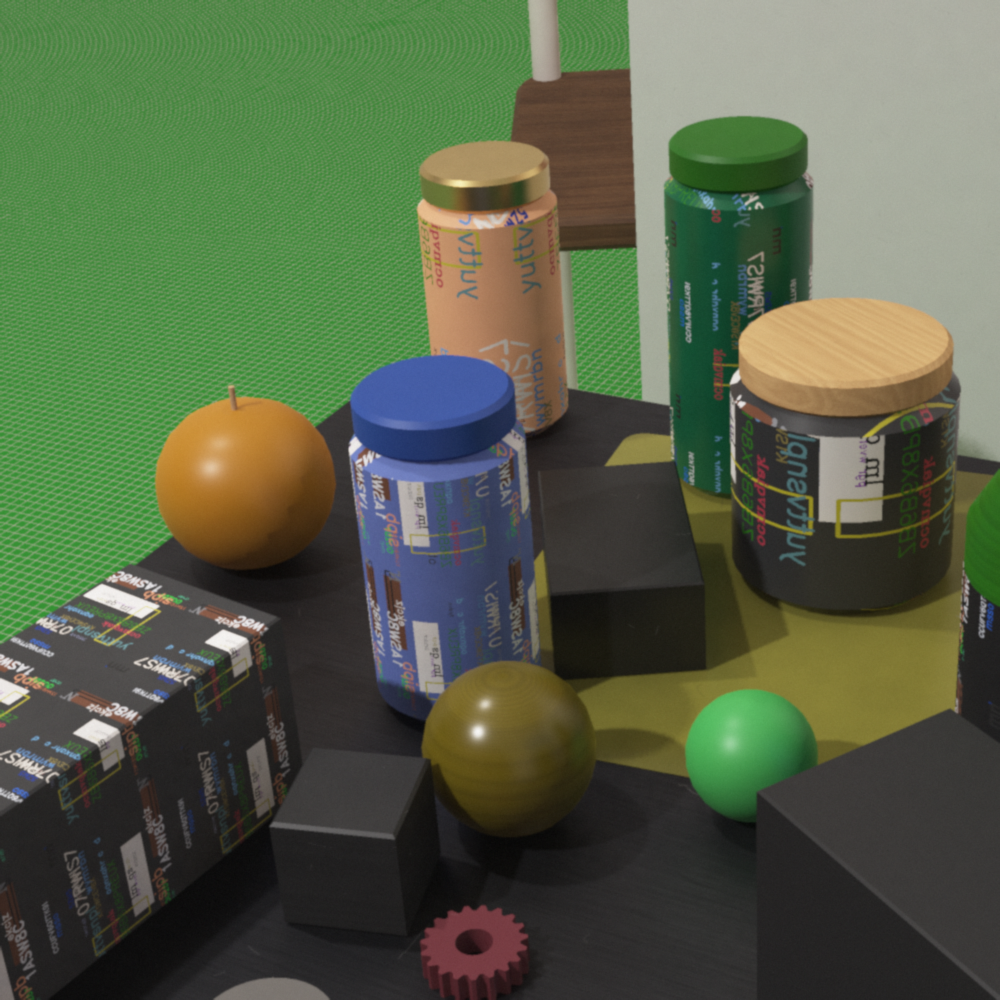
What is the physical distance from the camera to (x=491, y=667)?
1.980 feet

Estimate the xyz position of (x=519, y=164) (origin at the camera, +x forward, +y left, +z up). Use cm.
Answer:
(81.7, -0.9, 14.6)

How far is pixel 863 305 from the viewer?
2.382ft

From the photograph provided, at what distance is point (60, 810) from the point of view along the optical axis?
0.548 meters

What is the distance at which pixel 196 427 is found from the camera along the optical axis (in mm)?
752

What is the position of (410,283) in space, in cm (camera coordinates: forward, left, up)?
(263.0, 12.5, 30.4)

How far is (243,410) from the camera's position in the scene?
29.76 inches

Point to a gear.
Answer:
(480,968)

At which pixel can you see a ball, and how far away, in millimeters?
(509, 748), 582 millimeters

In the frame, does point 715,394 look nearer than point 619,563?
No

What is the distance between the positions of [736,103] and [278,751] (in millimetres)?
636

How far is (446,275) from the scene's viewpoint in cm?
82.6

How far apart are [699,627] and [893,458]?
93mm

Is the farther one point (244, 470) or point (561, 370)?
point (561, 370)

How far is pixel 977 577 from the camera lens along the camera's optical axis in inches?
21.64

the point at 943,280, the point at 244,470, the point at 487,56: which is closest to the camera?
the point at 244,470

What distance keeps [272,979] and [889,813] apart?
169mm

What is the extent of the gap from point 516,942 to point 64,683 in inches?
6.35

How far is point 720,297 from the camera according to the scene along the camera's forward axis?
0.752 metres
